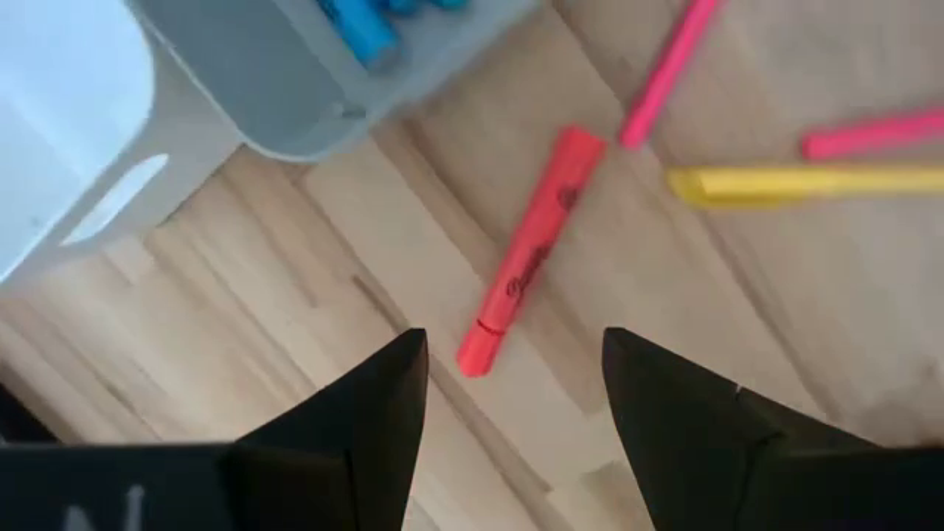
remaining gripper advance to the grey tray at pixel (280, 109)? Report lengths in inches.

About 2.7 inches.

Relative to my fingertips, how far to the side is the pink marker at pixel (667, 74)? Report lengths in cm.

6.2 centimetres to the right.

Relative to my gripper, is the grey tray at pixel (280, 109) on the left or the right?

Left, judging by the image.

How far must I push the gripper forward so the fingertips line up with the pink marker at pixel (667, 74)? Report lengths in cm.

About 9.8 centimetres along the axis.

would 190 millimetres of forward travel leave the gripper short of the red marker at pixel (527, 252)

Nope.

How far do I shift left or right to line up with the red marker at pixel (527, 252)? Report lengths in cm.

Probably 1.1 centimetres to the right.

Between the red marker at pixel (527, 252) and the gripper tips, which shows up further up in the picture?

In the picture, the red marker at pixel (527, 252) appears further up.

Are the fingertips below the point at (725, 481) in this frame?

Nope.

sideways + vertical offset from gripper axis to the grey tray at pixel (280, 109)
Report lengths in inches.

Go 2.9 inches to the left and 2.0 inches up.

